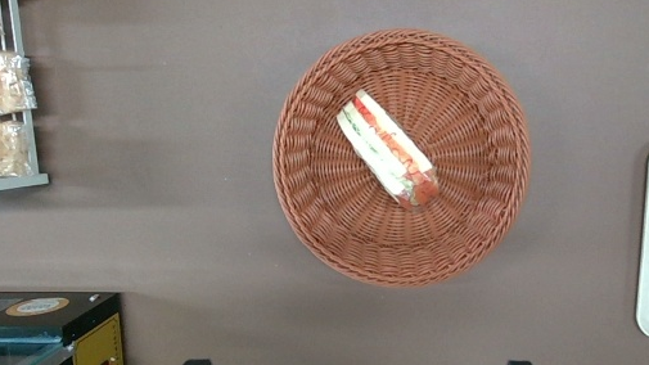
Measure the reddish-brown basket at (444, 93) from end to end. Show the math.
Physical span ≈ 29.0 cm
Edges: (401, 30), (401, 285)
Apparent span = 285 − 30 = 255 px
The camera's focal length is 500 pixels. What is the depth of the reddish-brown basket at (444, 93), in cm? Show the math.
Depth = focal length × physical span / apparent span = 500 × 29.0 / 255 = 56.9 cm
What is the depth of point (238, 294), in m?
0.65
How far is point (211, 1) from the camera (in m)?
0.59
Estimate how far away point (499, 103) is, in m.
0.56
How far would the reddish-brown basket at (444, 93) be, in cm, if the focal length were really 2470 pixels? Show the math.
Depth = focal length × physical span / apparent span = 2470 × 29.0 / 255 = 280.9 cm
